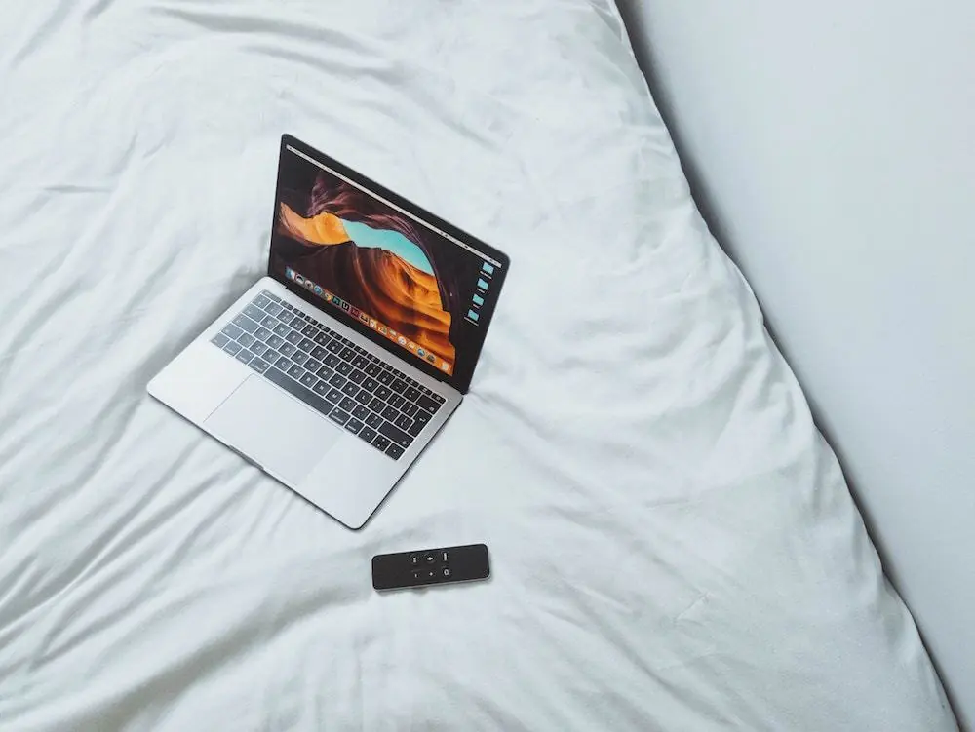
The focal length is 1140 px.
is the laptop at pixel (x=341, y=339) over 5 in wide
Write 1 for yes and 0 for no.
1
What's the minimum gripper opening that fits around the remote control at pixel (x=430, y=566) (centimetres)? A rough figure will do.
Close to 4 cm.
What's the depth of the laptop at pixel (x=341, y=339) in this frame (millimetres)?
Estimated at 1464 mm.
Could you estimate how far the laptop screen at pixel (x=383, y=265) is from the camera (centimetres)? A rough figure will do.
It's roughly 138 cm from the lens.
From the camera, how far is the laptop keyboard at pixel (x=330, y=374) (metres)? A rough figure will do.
About 1.43 m.
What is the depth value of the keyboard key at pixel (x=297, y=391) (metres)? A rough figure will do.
Somewhere near 1.42 m.
